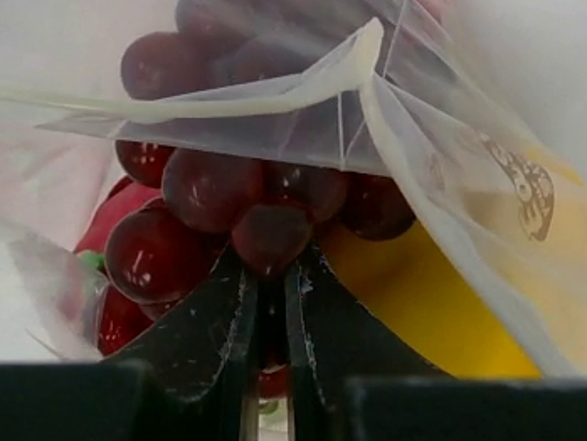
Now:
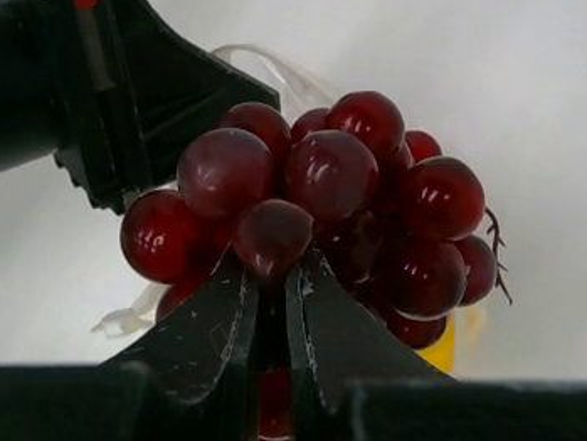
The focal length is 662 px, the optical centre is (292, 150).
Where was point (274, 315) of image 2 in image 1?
on the gripper
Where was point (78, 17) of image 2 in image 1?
moved
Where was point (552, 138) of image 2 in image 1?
out of view
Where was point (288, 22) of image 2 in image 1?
out of view
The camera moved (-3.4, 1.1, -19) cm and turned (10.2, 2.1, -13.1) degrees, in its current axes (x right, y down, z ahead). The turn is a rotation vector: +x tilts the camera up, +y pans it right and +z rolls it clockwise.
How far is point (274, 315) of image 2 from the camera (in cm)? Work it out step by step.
In image 1: it moves with the camera, so can't triangulate
Depth by eye ≈ 10.6 cm
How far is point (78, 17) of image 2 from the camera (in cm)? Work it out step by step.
In image 1: it moved, so can't triangulate
Depth by eye ≈ 21.1 cm
